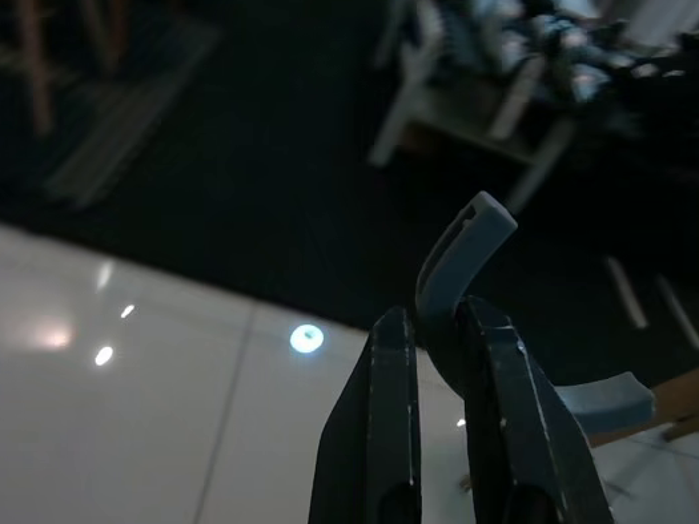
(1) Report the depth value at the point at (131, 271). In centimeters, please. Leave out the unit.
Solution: 103.2
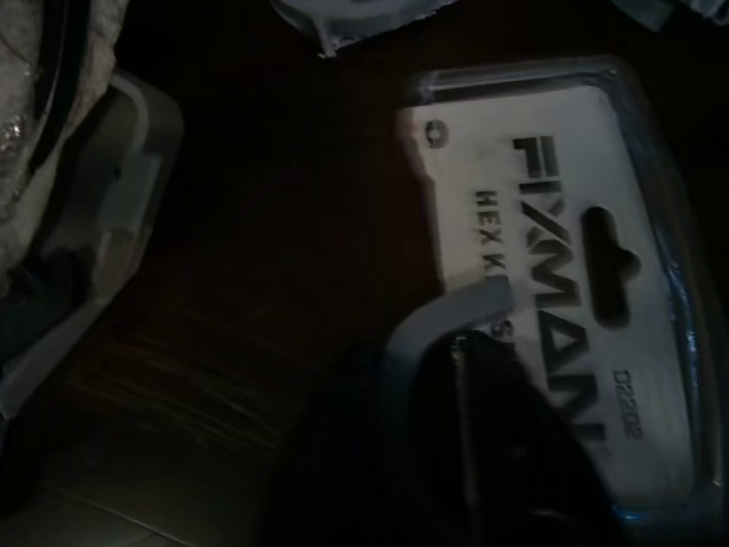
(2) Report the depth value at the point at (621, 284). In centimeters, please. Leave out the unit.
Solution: 11.1
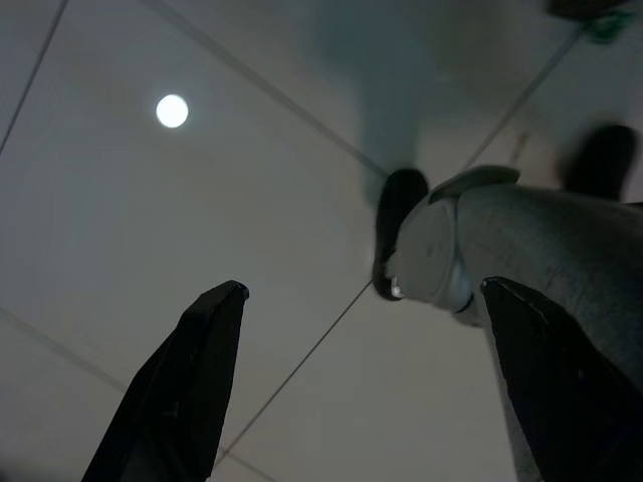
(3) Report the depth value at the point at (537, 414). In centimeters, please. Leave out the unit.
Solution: 8.3
